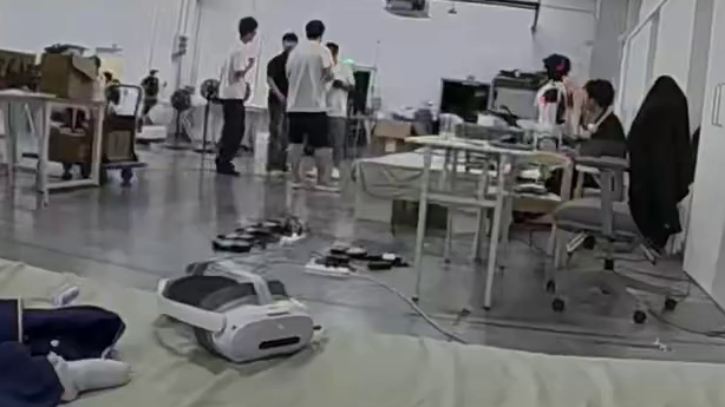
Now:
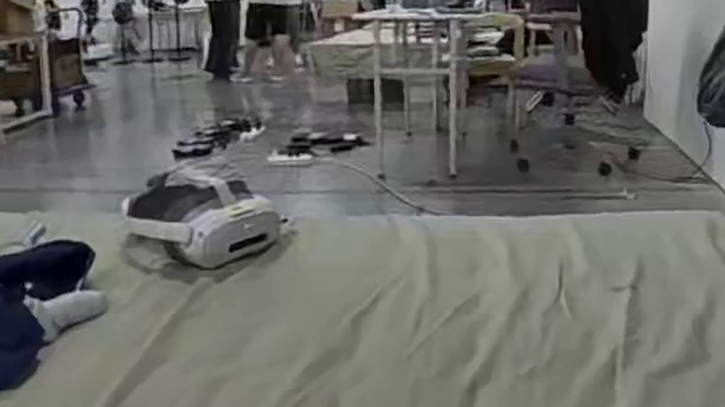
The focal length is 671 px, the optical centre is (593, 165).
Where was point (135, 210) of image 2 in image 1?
[170, 292]
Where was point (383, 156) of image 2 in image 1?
[419, 280]
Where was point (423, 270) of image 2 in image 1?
[450, 395]
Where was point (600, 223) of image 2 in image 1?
[631, 368]
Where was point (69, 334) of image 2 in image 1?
[88, 397]
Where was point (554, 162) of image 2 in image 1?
[589, 305]
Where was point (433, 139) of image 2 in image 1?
[471, 269]
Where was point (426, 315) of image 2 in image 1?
out of view
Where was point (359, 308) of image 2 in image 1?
out of view
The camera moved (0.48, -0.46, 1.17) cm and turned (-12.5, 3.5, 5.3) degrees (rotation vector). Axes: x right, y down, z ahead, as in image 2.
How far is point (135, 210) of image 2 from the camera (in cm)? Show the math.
In image 1: (170, 292)
Lens distortion: too large to triangulate
Depth by eye ≈ 91.7 cm
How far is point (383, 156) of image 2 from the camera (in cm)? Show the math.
In image 1: (419, 280)
Lens distortion: too large to triangulate
Depth by eye ≈ 346.9 cm
